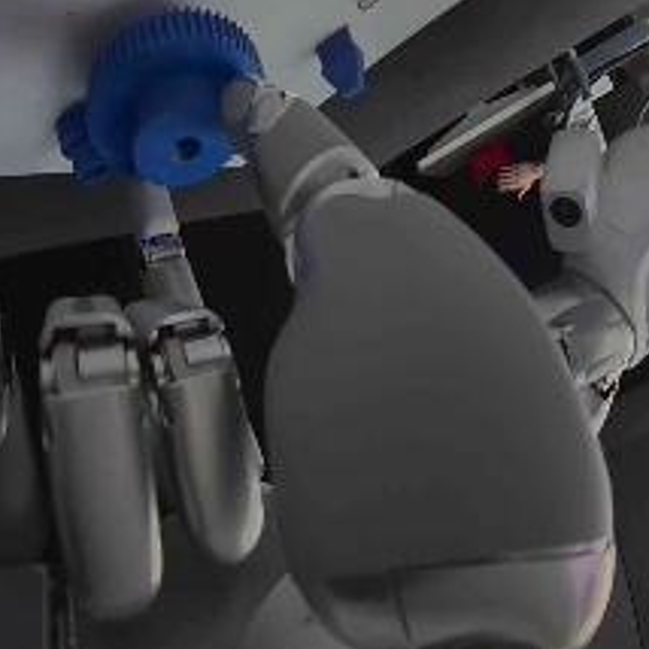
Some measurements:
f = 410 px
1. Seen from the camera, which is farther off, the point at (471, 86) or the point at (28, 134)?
point at (471, 86)
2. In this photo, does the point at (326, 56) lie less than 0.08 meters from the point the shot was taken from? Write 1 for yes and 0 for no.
0
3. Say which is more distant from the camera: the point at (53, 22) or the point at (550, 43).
point at (550, 43)
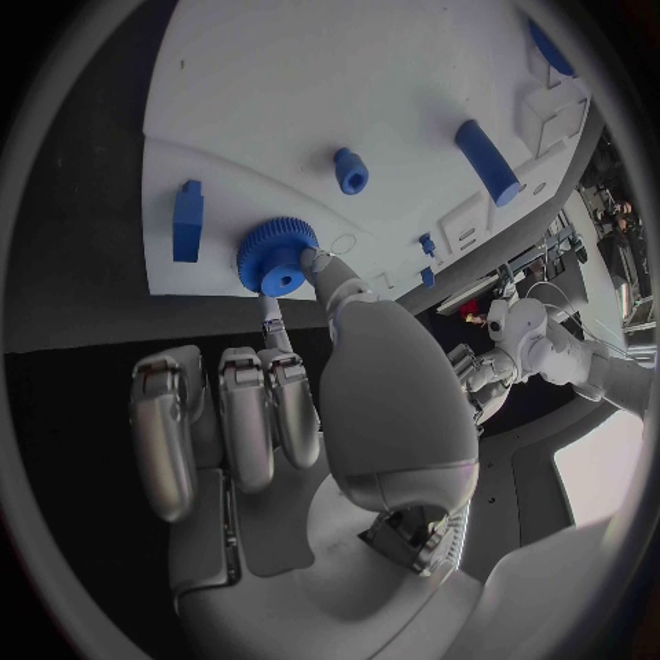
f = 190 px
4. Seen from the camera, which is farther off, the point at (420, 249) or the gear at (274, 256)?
point at (420, 249)
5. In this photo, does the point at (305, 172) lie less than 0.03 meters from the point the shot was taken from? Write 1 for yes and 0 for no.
0
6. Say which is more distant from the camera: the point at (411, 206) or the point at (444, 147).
point at (411, 206)
